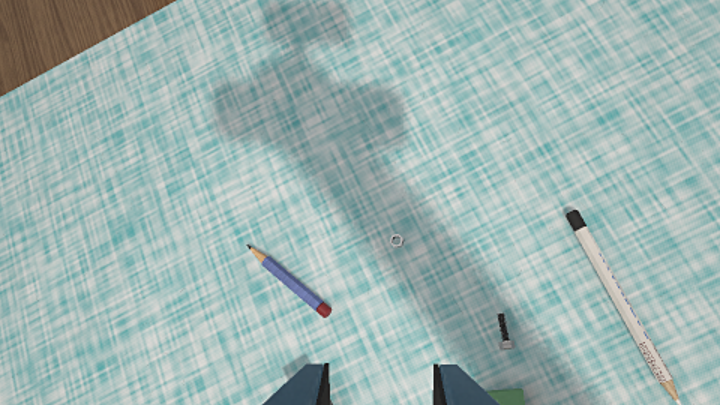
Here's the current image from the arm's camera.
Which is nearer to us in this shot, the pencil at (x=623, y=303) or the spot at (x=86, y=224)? The pencil at (x=623, y=303).
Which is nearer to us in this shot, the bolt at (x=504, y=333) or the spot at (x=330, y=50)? The bolt at (x=504, y=333).
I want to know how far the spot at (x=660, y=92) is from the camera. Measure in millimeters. About 385 millimeters.
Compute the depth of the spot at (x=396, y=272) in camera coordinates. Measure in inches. About 15.6 inches.
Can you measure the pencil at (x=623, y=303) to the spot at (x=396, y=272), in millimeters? About 159 millimeters.
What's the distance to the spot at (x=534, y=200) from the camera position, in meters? About 0.385 meters.
